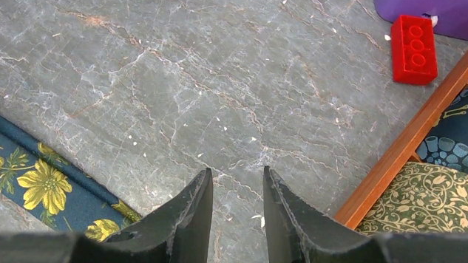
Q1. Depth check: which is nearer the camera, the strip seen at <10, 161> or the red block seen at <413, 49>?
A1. the strip

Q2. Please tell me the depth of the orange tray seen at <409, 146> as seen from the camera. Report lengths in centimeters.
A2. 23.2 centimeters

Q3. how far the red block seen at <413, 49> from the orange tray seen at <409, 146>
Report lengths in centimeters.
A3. 11.3 centimeters

